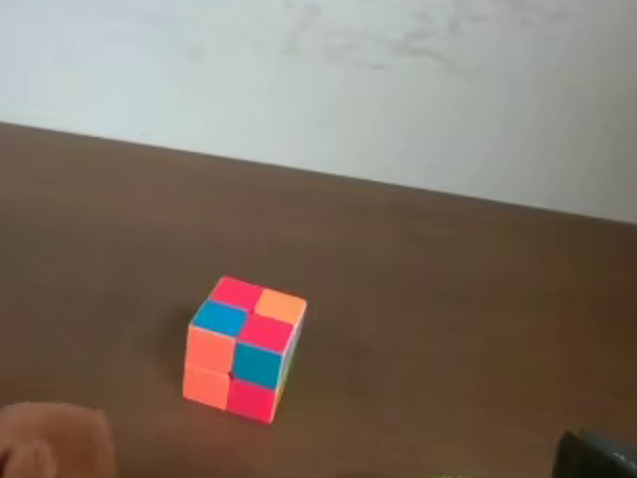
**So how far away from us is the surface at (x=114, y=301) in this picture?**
386 millimetres or so.

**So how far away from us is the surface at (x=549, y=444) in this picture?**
360 millimetres or so.

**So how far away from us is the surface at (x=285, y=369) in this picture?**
336 millimetres or so.

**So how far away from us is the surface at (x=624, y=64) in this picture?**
564 millimetres or so.

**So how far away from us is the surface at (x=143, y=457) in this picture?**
292 millimetres or so.

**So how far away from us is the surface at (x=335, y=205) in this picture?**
567 millimetres or so.

